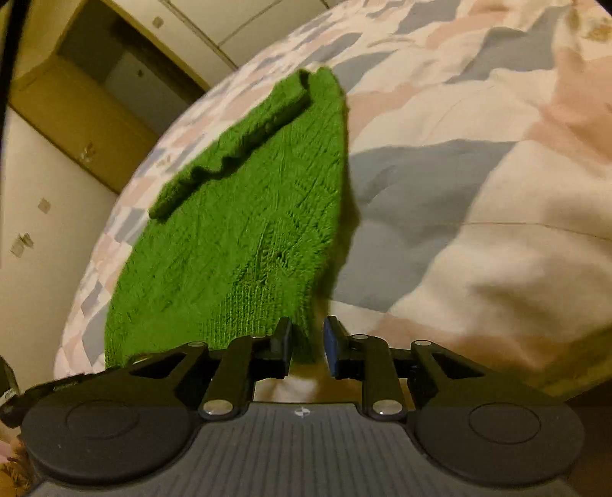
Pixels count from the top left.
Question: What's the z-distance of point (264, 351) from the camera?
Answer: Around 95 millimeters

Question: i need the depth for point (412, 370)
Answer: Around 85 millimeters

Question: Depth of the dark doorway from the viewer?
Answer: Around 2373 millimeters

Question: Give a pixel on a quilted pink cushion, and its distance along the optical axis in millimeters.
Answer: Quilted pink cushion not visible

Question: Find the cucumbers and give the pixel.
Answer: Not found

